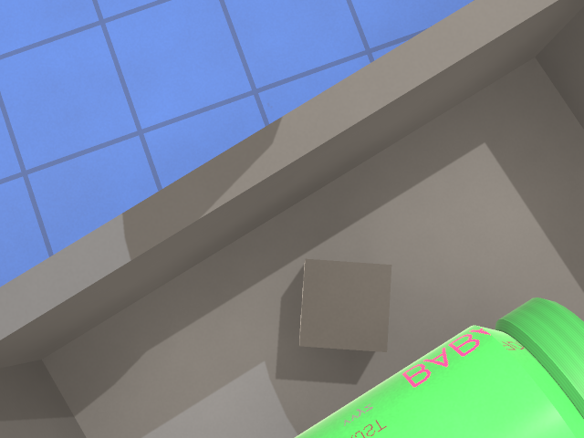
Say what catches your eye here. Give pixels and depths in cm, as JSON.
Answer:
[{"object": "cube", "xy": [345, 305], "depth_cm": 21.3}]

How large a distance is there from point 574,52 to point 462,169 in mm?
47

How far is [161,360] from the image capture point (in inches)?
9.27

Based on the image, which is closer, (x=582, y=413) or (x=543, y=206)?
(x=582, y=413)

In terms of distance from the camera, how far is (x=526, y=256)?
0.24 metres

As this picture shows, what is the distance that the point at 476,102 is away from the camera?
0.24 m

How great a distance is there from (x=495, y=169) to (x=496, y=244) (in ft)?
0.08

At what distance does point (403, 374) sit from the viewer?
200mm

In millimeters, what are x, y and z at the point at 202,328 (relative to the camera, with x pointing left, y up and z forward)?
(27, -33, 236)

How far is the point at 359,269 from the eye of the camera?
0.21 m

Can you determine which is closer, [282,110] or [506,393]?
[506,393]

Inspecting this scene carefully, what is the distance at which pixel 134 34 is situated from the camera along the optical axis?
0.821ft

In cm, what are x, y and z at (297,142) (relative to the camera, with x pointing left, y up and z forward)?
(-0.1, 1.7, 17.0)

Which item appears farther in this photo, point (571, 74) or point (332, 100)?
point (571, 74)

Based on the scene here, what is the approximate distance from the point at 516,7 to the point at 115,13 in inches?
5.28

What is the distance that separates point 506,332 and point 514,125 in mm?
75

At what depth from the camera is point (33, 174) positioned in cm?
24.5

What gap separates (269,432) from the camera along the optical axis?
0.23 meters
